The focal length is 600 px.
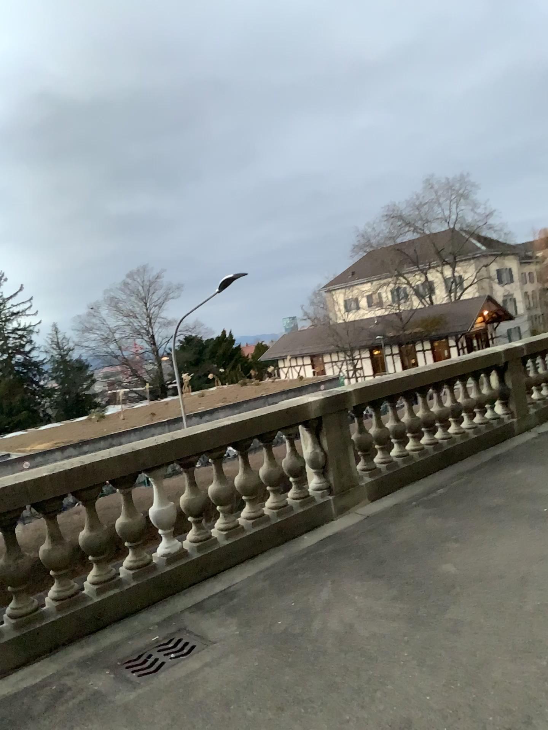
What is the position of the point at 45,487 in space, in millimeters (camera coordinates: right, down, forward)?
(-1397, 804, 3719)

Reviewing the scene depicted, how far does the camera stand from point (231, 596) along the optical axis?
4023 millimetres

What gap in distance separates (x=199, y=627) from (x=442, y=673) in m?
1.56

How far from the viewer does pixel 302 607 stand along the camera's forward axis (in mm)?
3629

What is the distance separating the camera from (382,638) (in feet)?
10.00

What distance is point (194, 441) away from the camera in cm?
443

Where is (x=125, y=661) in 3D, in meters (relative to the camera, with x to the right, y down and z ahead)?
(-0.82, 1.70, 3.37)

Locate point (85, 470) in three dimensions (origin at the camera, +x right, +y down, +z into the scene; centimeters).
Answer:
(-121, 73, 390)

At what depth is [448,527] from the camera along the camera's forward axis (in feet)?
14.7

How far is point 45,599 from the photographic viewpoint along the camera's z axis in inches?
146

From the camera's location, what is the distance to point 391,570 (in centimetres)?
389

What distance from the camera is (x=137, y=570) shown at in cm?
410

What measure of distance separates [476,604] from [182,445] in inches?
86.3

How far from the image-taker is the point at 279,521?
16.2ft

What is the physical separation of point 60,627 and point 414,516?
2.74 m

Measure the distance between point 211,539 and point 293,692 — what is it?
6.25 feet
